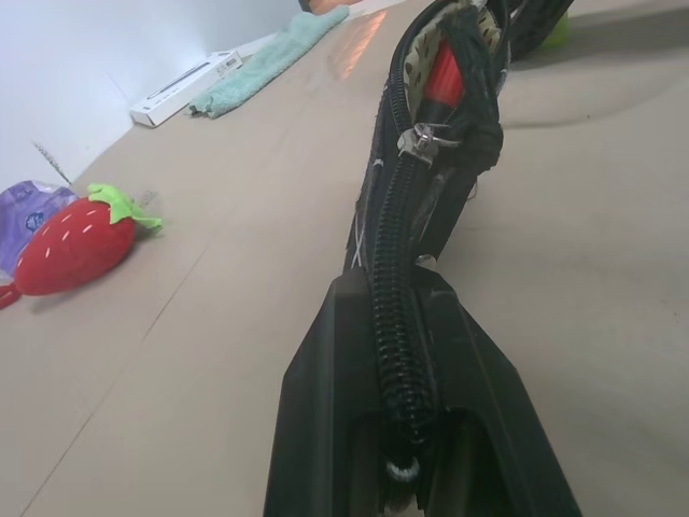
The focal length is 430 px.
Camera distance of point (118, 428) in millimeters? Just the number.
219
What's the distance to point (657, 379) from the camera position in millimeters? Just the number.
137
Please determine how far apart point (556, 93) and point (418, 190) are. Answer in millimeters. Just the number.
245
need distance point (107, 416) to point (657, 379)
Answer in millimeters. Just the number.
256
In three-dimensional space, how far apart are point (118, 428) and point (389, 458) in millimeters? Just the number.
211
